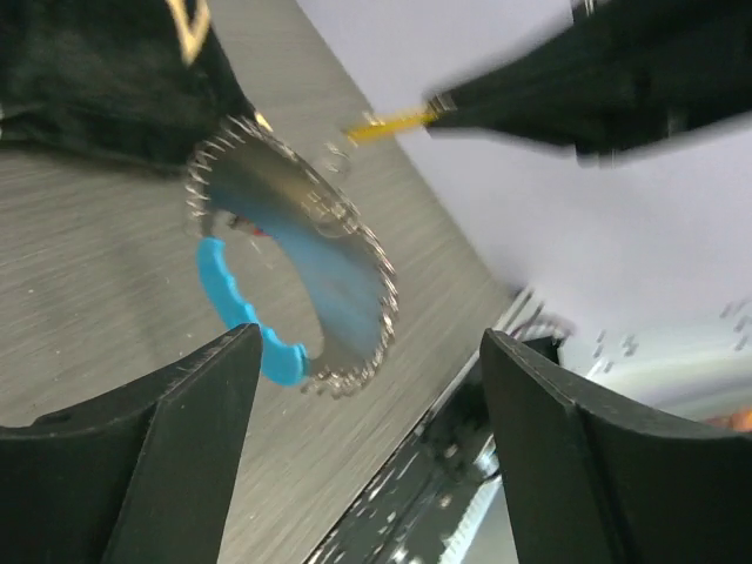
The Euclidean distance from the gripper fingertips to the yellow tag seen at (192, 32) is 13.8 in.
